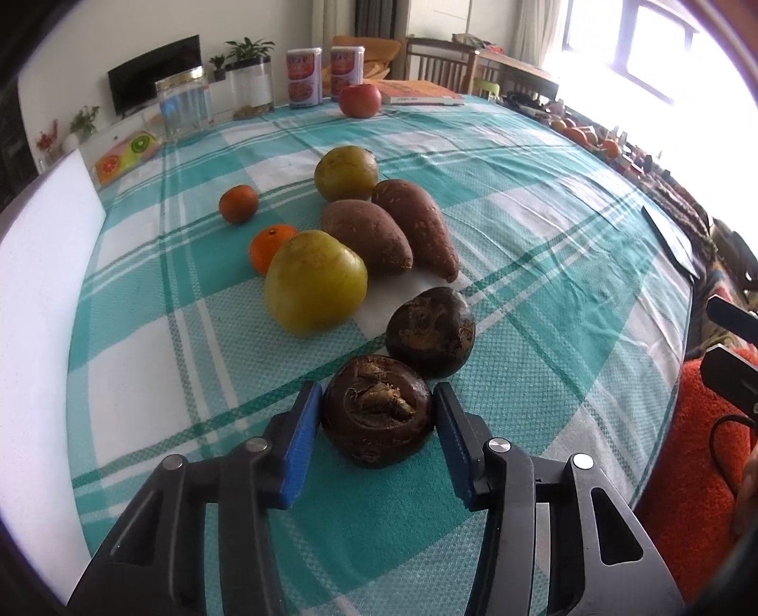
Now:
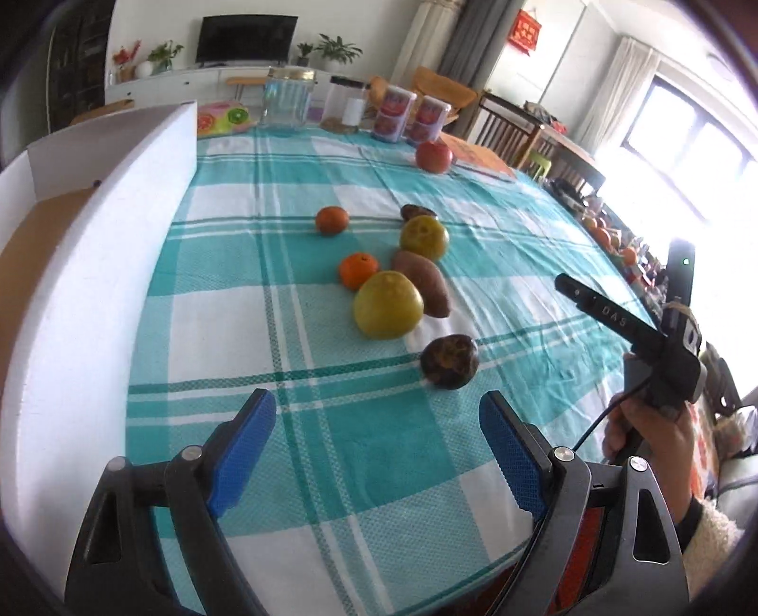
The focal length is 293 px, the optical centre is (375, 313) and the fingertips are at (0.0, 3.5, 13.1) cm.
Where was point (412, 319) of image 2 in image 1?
[349, 290]
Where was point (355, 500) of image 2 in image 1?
[339, 578]
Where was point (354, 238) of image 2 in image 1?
[274, 214]
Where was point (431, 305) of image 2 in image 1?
[385, 259]
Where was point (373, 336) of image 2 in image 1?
[306, 332]
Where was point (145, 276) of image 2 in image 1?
[61, 351]
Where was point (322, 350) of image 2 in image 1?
[247, 375]
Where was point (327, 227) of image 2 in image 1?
[232, 213]
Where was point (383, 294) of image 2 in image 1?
[288, 271]
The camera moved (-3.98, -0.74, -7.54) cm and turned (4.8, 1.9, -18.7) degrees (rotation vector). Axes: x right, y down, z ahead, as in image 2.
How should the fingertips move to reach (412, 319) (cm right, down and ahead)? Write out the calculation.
Same point in image 1: (349, 290)
Lens distortion: small
With the camera's turn undone = (349, 290) rotated by (-4.8, -1.9, 18.7) degrees = (344, 305)
Disparity in x = 344 - 412 = -68 px
Pixels from centre = 344 - 375 = -31 px
Depth = (focal length * move right - pixels from centre * move ahead) / disparity = (293 * (-3.98) - (-31) * (-7.54)) / (-68) = (-1166.14 - 233.74) / (-68) = -1399.88 / (-68) = 20.6 cm
Right of the camera = (x - centre x) * depth / focal length = (412 - 375) * 20.6 / 293 = 2.6 cm
Down from the camera = (y - centre y) * depth / focal length = (319 - 313) * 20.6 / 293 = 0.4 cm
Offset = (right, down, depth) - fingertips = (2.6, 0.4, 20.6) - (0.0, 3.5, 13.1) = (2.6, -3.1, 7.5) cm
Between the fingers? no
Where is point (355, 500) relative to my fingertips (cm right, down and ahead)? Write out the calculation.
Same point in image 1: (339, 578)
Lens distortion: too large to triangulate
Depth: about 14.7 cm
Right of the camera: about -1.2 cm
Down from the camera: about 11.0 cm
Offset = (right, down, depth) - fingertips = (-1.2, 11.0, 14.7) - (0.0, 3.5, 13.1) = (-1.2, 7.5, 1.6) cm
Between the fingers? no
